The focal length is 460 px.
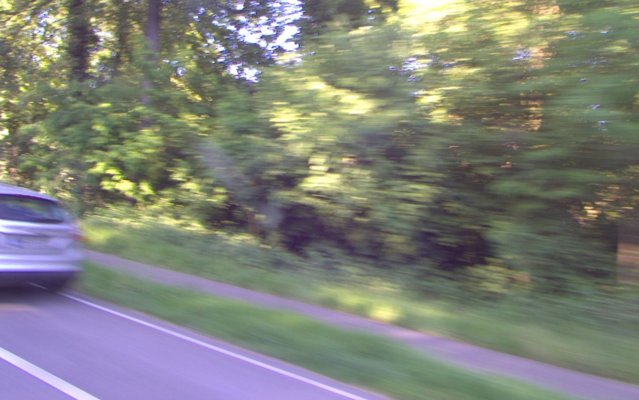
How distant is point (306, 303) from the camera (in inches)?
375

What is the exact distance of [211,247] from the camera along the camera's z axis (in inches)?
533

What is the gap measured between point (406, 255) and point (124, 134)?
33.8 feet

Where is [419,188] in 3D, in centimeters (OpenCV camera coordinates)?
(204, -21, 947)

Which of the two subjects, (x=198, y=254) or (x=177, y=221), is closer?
(x=198, y=254)

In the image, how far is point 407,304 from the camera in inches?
353

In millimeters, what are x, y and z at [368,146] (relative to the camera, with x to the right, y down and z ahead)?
(1124, -1182, 10673)

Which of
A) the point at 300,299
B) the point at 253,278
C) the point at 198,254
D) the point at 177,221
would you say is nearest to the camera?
the point at 300,299

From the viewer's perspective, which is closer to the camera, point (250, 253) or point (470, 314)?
point (470, 314)

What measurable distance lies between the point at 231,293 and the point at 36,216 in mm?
4196

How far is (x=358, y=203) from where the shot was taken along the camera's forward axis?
1025 centimetres

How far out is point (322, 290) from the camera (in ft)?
32.0

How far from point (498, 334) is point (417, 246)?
323 centimetres

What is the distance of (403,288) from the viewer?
9.85 m

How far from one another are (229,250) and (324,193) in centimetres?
299

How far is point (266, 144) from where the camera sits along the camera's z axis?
11.5 m

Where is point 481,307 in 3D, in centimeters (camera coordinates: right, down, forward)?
(342, 219, 968)

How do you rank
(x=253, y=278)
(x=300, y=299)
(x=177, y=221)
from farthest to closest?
(x=177, y=221) > (x=253, y=278) > (x=300, y=299)

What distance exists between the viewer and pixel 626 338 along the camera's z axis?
23.1 ft

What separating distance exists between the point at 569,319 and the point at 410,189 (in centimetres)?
378

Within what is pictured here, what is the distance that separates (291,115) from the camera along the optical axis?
463 inches

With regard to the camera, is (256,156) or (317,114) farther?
(256,156)

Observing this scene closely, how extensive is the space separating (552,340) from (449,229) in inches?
160
